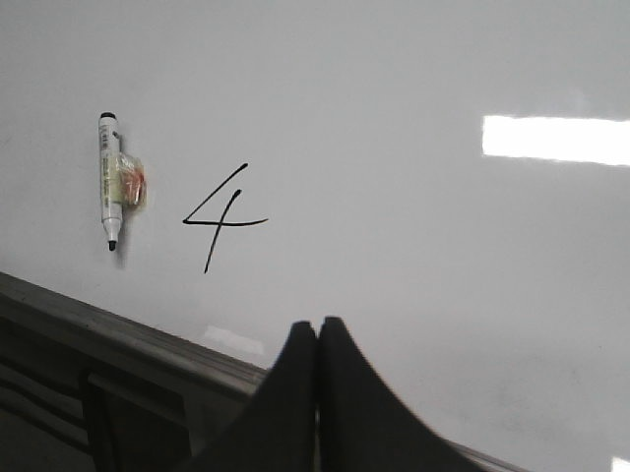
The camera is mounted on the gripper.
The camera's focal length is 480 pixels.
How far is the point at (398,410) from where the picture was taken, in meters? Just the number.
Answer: 0.076
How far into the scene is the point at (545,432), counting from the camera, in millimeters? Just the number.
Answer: 246
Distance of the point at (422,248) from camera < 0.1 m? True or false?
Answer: False.
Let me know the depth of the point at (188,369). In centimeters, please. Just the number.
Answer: 33.7
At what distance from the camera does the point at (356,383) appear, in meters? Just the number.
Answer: 0.084
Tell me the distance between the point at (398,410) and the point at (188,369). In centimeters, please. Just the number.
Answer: 29.0
